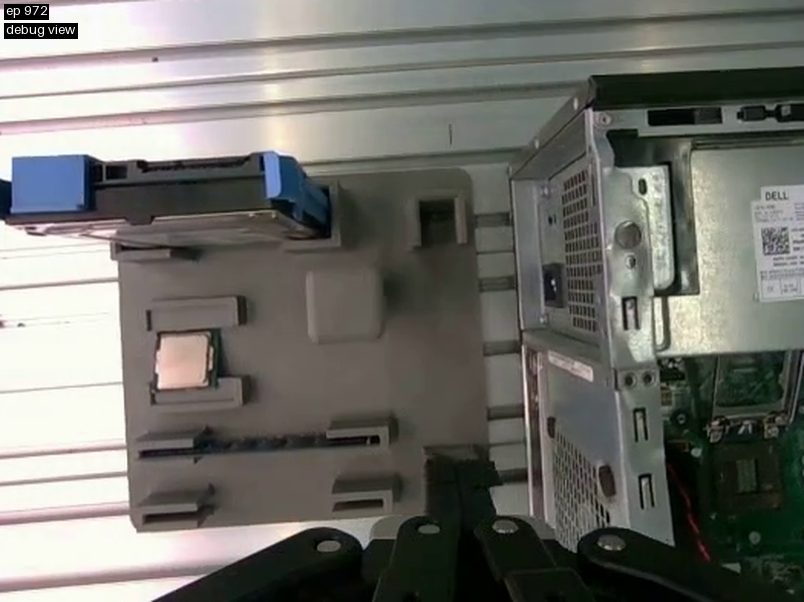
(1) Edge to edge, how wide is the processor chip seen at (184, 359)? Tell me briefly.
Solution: 3.5 centimetres or so.
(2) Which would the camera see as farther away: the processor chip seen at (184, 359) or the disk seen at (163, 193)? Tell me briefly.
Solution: My answer is the processor chip.
